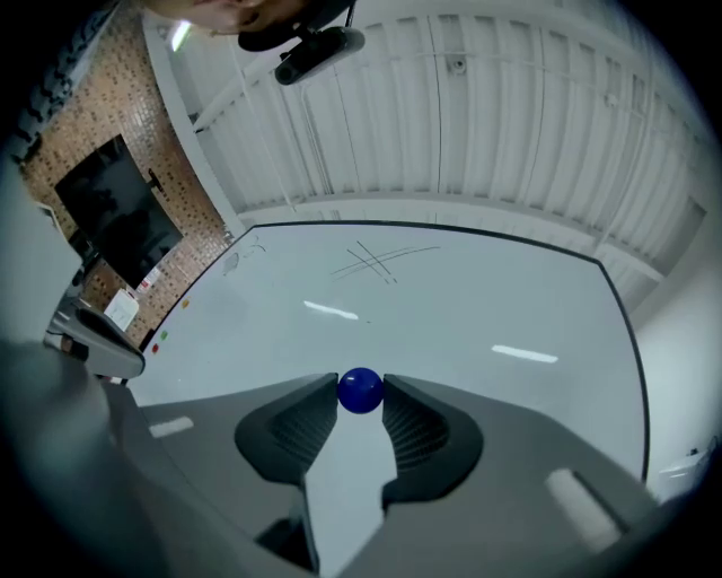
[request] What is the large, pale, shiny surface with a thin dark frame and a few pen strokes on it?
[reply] A whiteboard
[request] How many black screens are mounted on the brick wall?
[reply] There is one black screen on the brick wall.
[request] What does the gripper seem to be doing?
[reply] It seems to be holding a small blue ball between its jaws in front of a whiteboard.
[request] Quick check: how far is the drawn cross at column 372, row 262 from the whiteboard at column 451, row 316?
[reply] 18.2 centimetres
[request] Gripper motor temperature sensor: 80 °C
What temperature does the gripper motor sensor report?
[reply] 80 °C
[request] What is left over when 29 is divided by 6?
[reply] The remainder is 5.
